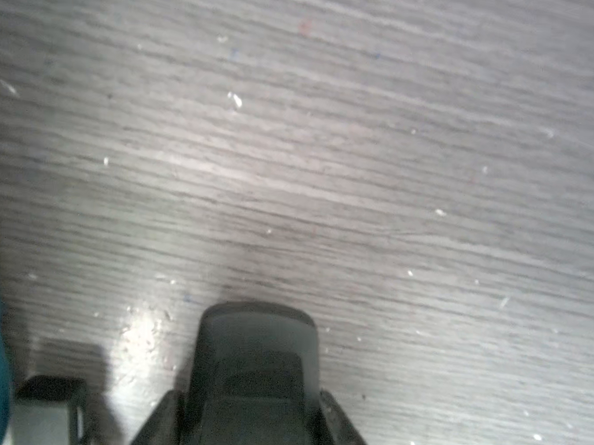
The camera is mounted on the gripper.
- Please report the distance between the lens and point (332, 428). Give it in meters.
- 0.074 meters
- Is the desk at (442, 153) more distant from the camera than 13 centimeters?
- no
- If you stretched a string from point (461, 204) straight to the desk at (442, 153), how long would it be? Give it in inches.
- 0.6 inches
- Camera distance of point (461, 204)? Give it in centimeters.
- 9.5 centimeters
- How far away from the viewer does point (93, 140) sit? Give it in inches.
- 3.0 inches
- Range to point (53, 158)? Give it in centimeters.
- 7.4 centimeters
